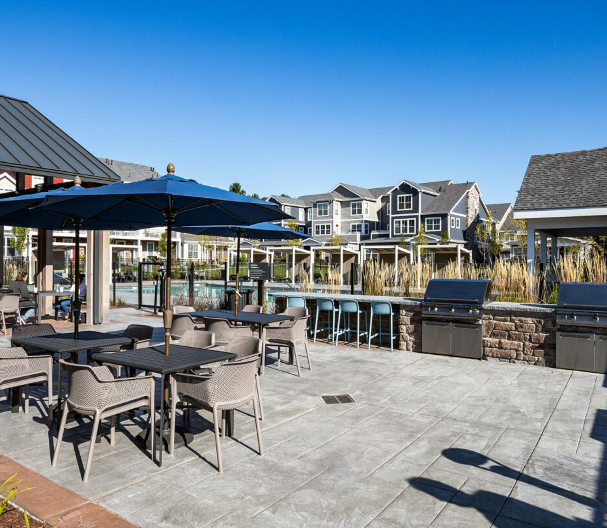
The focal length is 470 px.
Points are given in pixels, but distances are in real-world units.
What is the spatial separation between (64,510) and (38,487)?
42 centimetres

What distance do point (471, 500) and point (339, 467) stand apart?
36.7 inches

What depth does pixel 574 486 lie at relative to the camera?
3224 millimetres

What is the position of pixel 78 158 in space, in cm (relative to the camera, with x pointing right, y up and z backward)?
(-445, 209, -926)

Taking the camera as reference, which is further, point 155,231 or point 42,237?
point 155,231

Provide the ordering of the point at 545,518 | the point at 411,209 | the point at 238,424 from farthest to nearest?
the point at 411,209
the point at 238,424
the point at 545,518

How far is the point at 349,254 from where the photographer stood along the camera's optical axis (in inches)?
1051

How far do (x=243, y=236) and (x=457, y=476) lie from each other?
6.29 m

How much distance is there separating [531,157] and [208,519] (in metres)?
17.5

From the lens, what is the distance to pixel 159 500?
115 inches

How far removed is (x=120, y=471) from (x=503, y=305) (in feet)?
19.7

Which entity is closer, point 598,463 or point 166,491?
point 166,491

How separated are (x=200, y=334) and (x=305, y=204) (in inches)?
1746

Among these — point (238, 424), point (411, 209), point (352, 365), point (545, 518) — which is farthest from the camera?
point (411, 209)

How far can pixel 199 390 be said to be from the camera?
3.52 m

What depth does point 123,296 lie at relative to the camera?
16402 millimetres

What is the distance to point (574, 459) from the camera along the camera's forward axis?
3681 mm

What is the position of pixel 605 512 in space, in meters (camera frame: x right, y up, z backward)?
(1.85, -1.52, -2.88)

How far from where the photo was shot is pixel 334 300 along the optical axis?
9.07m

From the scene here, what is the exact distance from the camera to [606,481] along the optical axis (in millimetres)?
3302

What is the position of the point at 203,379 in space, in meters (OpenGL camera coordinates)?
(-0.74, -0.86, -3.49)

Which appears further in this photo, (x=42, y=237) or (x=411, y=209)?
(x=411, y=209)

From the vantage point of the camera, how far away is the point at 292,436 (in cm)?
410
